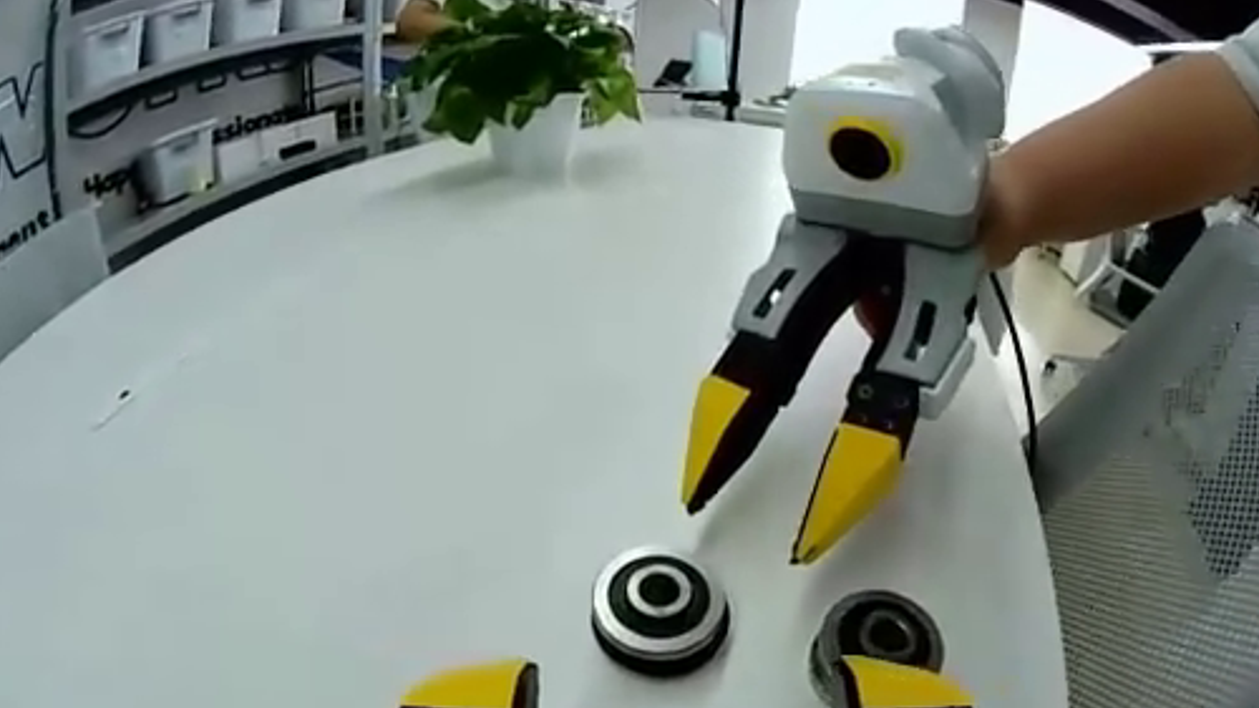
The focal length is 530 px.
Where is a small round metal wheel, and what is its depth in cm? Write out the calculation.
Position in the image: (658, 603)
Opposite edges: (592, 612), (728, 612)
Size in pixels = 728 − 592 = 136 px
Real size ≈ 4.1 cm
Distance = focal length × real size ÷ size in pixels = 530 × 4.1 ÷ 136 = 16.0 cm
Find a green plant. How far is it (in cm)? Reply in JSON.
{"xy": [502, 61], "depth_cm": 56.0}
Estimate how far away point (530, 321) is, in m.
0.330
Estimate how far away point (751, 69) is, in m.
4.148
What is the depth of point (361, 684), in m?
0.133
